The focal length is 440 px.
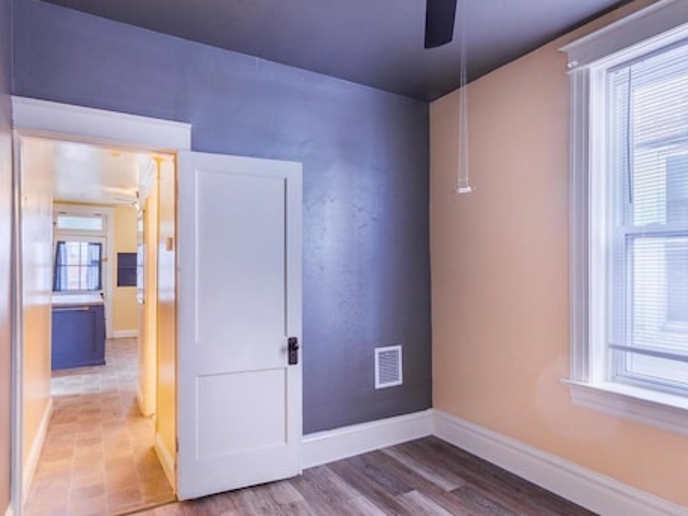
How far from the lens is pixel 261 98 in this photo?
3.02 m

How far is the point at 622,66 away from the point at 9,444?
3.77 meters

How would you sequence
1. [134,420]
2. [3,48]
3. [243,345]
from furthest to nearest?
[134,420]
[243,345]
[3,48]

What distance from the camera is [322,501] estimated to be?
2606 millimetres

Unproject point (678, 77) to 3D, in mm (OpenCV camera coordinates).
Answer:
(1688, -908, 2227)

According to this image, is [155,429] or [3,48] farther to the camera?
[155,429]

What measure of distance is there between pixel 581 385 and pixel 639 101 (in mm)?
1600

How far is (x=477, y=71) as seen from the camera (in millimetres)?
3147

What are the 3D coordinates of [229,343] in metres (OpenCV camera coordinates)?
(-0.71, 0.54, 2.77)

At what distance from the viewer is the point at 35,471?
3.00 m

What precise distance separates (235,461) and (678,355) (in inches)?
99.8

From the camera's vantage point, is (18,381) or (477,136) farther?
(477,136)

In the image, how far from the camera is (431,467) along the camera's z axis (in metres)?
3.03

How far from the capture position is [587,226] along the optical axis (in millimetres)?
2518

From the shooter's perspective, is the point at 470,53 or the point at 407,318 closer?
the point at 470,53

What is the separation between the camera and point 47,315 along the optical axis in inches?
176

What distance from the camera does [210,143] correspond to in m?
2.85

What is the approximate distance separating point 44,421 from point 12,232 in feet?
7.58

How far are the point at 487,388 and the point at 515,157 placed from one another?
5.38 ft

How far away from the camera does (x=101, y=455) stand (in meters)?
3.31

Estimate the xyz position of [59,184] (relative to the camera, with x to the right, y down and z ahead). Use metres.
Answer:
(-4.25, -1.10, 6.75)

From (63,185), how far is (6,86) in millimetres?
5403

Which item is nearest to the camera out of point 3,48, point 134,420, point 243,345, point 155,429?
point 3,48
